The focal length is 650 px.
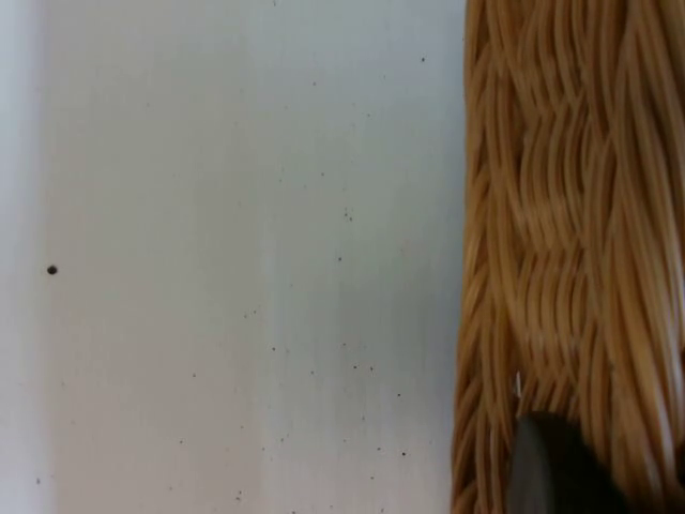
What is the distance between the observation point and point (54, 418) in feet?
0.561

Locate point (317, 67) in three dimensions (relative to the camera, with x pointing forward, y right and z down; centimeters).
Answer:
(20.7, -0.9, -6.3)

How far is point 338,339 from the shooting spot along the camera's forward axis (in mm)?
206

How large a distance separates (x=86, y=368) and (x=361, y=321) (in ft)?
0.268

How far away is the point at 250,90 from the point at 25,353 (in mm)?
96

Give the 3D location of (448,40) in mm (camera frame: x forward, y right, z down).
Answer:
(229, 36, -79)

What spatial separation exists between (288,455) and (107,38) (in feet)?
0.427

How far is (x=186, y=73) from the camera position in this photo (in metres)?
0.193

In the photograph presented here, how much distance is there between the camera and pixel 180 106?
0.193 meters

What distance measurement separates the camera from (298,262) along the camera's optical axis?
0.201 m

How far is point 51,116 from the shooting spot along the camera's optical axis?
0.574ft

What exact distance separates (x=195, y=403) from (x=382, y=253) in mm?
75

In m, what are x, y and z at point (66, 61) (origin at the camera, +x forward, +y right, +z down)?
(0.178, -0.075, -0.056)

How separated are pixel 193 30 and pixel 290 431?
4.80 inches

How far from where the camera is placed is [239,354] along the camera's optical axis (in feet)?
0.630

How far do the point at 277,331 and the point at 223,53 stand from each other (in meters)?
0.084

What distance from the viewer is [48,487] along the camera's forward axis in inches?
6.66

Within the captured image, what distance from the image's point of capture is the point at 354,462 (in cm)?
20.6
